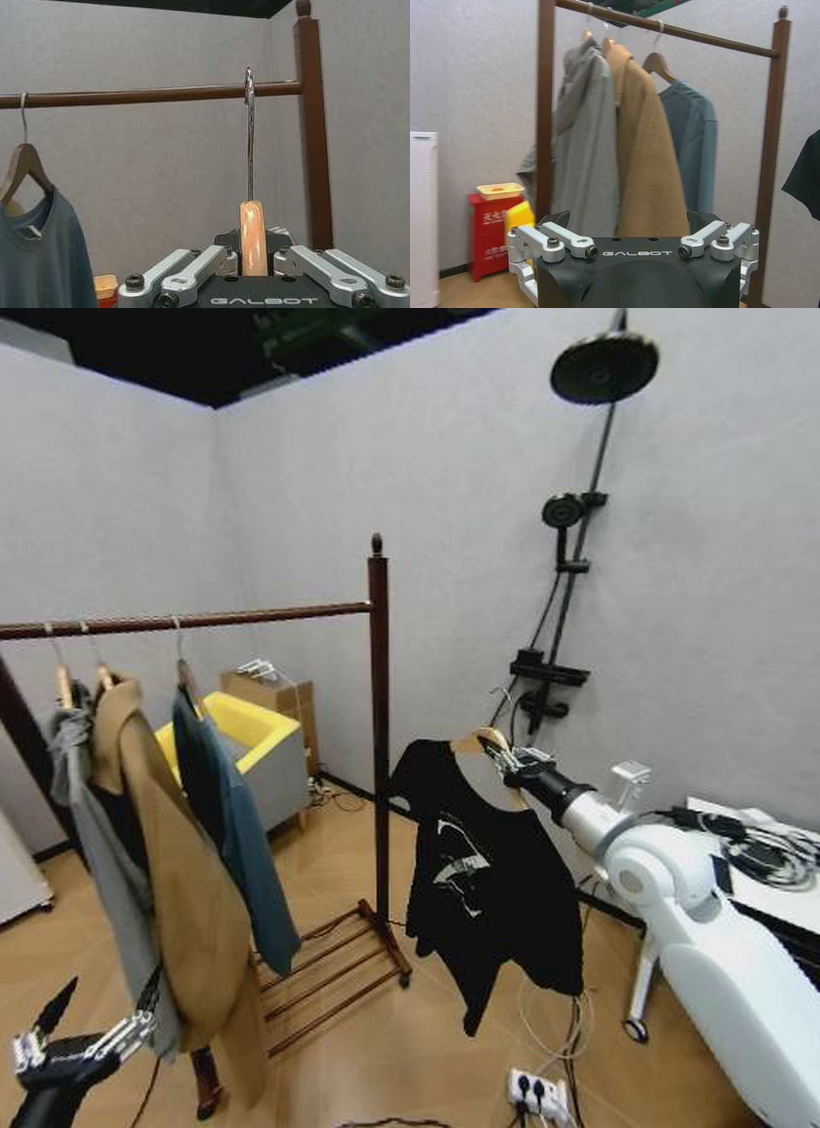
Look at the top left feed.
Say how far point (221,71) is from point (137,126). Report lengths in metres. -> The vector from point (221,71) to point (137,126) has a length of 0.38 m.
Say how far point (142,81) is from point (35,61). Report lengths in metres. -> The vector from point (142,81) to point (35,61) has a length of 0.36 m.
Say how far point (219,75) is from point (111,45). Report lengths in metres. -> The vector from point (219,75) to point (111,45) has a length of 0.41 m.
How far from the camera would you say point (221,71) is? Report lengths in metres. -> In camera coordinates, point (221,71) has a depth of 1.50 m.
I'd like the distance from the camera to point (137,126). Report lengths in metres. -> The distance from the camera to point (137,126) is 1.46 m.
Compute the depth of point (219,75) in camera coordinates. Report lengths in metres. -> From the viewpoint of this photo, point (219,75) is 1.50 m away.
